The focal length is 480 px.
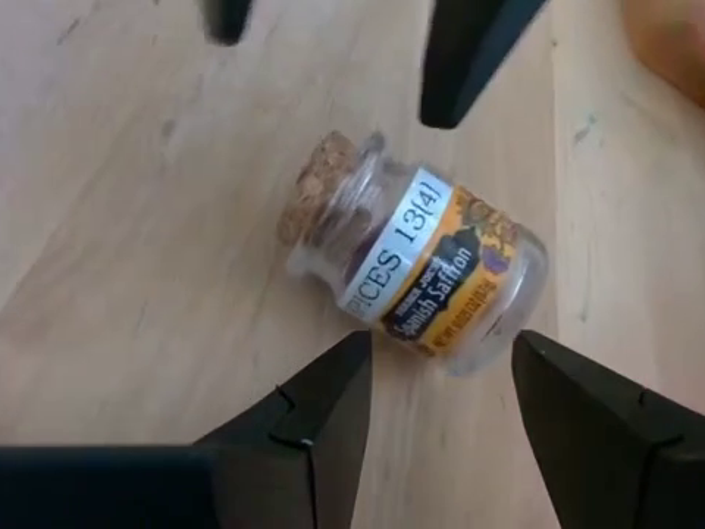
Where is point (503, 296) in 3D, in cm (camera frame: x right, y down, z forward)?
(3.3, 0.7, 10.2)

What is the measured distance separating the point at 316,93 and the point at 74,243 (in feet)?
0.284

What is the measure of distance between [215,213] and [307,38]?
80mm

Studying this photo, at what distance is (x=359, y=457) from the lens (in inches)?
3.51

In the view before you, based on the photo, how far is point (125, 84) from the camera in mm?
133

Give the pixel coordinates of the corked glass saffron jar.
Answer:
[414,272]

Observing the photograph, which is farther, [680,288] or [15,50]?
[680,288]

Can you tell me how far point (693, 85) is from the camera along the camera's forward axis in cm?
26.8

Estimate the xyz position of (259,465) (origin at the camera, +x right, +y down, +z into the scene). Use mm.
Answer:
(-8, 18, 44)

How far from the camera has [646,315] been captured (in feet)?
0.578

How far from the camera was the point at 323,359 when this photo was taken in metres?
0.089

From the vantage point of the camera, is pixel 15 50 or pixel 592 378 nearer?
pixel 592 378

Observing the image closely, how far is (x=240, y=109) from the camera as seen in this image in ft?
0.474

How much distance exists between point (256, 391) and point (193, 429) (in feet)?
0.050

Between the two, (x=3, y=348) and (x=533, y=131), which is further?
(x=533, y=131)

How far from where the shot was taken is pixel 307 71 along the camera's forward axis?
0.530 ft

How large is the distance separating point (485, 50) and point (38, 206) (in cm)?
10.5

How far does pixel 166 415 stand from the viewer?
103mm
